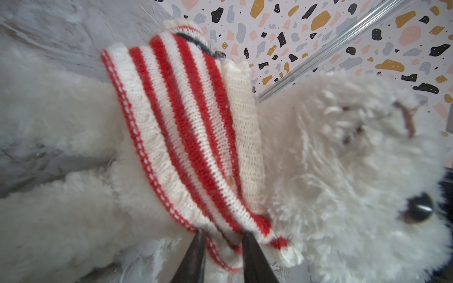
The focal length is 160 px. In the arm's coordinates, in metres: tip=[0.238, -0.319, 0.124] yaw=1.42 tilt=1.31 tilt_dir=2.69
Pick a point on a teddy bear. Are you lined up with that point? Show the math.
Teddy bear: pixel (343, 171)
Going straight down, the gripper lands at: (222, 241)
Error right in the image: about -0.001 m
Error up in the image: about 0.014 m
Image right, in the arm's axes = (cos(yaw), sin(yaw)) = (cos(1.42), sin(1.42)) = (0.150, 0.989)
Image up, in the arm's axes = (-sin(yaw), cos(yaw)) = (-0.989, 0.150)
Move = error right * image right + error up * image up = -0.001 * (0.150, 0.989) + 0.014 * (-0.989, 0.150) = (-0.014, 0.001) m
Goal = tip + move = (0.238, -0.319) + (-0.014, 0.001) = (0.224, -0.318) m
Distance to move = sqrt((-0.014)^2 + 0.001^2) = 0.014 m
Lined up (within 0.02 m)? 0.014 < 0.02, so yes
